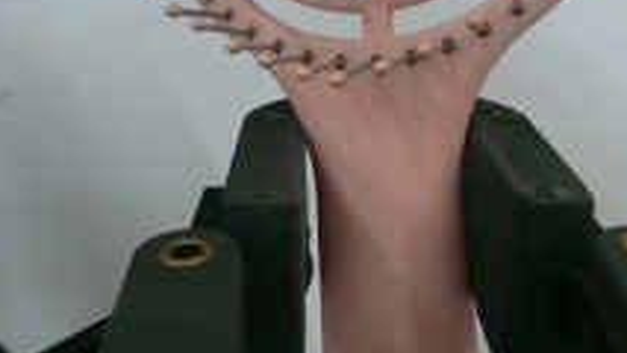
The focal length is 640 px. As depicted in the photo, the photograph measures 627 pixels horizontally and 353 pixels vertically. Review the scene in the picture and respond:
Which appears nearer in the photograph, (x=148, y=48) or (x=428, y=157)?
(x=428, y=157)

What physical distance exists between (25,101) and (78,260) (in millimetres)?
89

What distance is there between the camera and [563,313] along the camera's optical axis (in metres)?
0.077

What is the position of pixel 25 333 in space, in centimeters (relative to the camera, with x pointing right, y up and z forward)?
(-8.4, -4.6, 19.0)

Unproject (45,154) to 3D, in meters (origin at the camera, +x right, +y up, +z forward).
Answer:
(-0.100, 0.008, 0.242)

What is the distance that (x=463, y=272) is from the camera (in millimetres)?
95

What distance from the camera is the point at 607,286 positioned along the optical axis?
0.218 ft

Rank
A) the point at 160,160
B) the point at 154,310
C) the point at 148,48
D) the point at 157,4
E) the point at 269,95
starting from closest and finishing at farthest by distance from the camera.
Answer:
1. the point at 154,310
2. the point at 160,160
3. the point at 269,95
4. the point at 148,48
5. the point at 157,4

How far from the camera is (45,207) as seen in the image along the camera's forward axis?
0.224 m

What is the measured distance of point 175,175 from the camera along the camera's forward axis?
236 millimetres

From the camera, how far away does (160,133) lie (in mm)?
251

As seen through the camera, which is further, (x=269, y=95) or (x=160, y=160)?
(x=269, y=95)

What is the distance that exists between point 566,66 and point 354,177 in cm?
23.0

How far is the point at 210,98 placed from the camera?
266mm

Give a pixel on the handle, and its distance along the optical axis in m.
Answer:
(395,301), 0.093 m

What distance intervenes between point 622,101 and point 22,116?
24.9 centimetres

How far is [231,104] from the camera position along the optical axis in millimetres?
264

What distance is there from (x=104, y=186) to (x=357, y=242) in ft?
0.524
